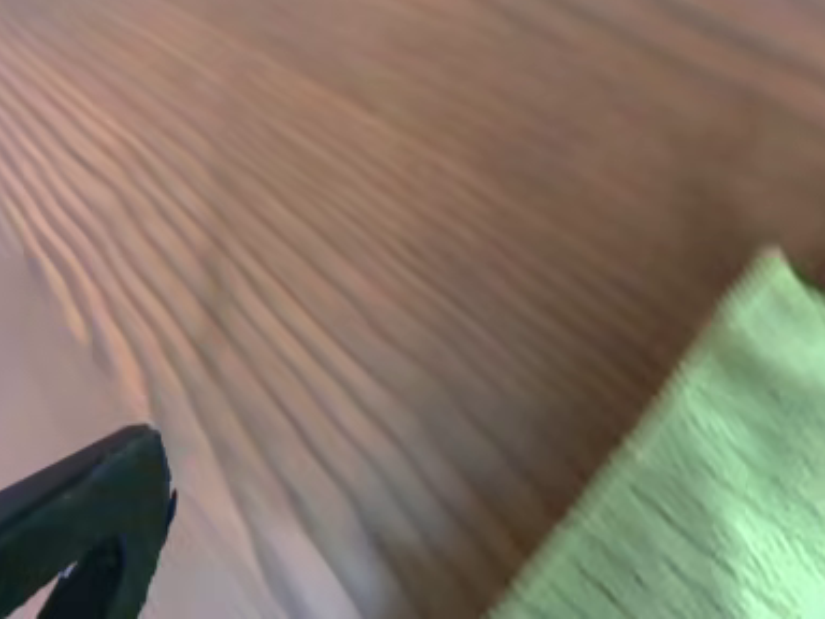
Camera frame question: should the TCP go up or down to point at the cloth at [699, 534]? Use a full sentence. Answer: For the fingers to point right at the cloth at [699, 534], the wrist-cam view says move down.
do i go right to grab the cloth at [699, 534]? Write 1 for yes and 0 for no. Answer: 1
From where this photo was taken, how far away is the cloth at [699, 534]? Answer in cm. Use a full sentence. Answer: The camera sees the cloth at [699, 534] at a depth of 15.6cm.
